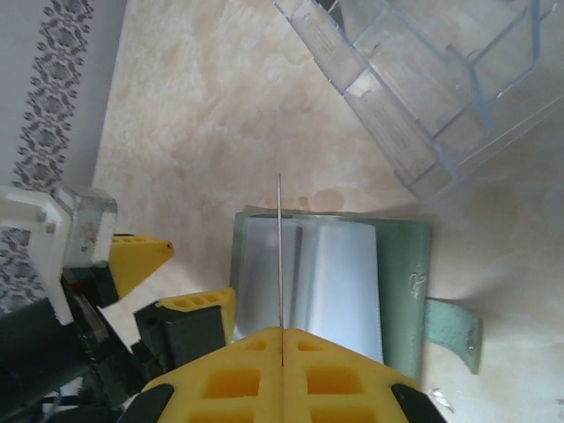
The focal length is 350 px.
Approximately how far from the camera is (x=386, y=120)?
211 mm

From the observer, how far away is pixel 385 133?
0.211 meters

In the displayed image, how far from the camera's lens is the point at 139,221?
44.6 cm

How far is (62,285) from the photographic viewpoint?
0.668ft

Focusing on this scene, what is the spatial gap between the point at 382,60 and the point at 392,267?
0.129 m

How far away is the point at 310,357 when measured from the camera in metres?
0.074

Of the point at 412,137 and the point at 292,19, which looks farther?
the point at 292,19

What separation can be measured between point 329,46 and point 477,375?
0.738 feet

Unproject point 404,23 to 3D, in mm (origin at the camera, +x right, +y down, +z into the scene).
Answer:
(75, -117, 210)

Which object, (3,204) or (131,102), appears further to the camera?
(131,102)

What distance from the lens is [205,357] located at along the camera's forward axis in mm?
75

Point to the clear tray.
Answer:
(414, 97)

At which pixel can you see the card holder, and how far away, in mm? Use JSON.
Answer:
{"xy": [335, 273], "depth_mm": 224}

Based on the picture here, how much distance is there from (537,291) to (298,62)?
0.724ft

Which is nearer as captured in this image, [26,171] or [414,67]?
[414,67]

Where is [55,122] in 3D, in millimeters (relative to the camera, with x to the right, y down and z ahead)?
(-399, -164, 604)

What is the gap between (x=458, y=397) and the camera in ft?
0.540

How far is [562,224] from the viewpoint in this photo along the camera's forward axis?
14.6 centimetres

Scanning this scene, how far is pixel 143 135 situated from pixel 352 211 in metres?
0.361
